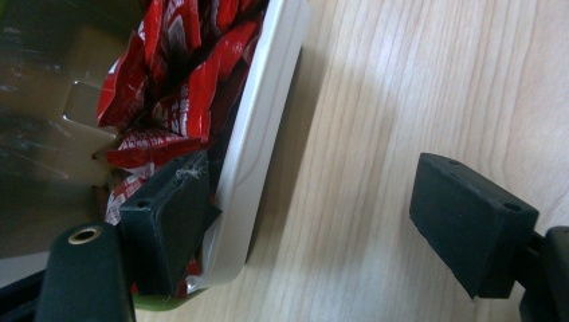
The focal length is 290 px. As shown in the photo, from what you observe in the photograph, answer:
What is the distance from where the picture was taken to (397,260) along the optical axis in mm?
123

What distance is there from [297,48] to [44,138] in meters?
0.17

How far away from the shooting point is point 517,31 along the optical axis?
0.371 ft

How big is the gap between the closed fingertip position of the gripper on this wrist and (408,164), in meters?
0.05

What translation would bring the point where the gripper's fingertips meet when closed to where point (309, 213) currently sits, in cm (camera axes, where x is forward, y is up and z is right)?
(4.1, -2.0, 0.3)

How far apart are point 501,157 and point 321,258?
88 millimetres

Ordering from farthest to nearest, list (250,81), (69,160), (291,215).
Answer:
(69,160) > (291,215) > (250,81)

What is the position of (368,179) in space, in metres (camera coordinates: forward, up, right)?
(0.139, -0.008, 0.040)

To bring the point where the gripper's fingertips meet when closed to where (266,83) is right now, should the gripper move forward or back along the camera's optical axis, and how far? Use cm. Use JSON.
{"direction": "back", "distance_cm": 1.9}

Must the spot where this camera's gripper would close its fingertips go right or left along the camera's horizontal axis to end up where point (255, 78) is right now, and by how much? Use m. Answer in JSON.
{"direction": "left", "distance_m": 0.019}

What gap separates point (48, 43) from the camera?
173 mm

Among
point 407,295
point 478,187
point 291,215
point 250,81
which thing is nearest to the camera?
point 478,187

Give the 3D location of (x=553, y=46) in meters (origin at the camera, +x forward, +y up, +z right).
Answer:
(0.105, 0.042, 0.098)

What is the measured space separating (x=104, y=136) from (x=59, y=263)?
0.17 meters

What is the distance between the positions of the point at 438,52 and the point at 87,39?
20.6 centimetres

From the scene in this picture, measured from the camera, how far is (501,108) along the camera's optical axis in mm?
112

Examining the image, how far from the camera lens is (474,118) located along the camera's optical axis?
0.12 meters

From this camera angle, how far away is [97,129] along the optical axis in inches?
7.71

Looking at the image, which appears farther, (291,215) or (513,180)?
(291,215)

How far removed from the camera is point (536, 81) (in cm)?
10.6

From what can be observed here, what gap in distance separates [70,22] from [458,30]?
21.6cm

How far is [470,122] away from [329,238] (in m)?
0.08

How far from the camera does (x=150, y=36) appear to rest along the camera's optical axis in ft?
0.32

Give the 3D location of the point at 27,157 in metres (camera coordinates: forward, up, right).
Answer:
(0.173, 0.002, -0.154)

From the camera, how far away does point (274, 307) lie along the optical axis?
6.11 inches

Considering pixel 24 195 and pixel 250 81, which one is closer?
pixel 250 81
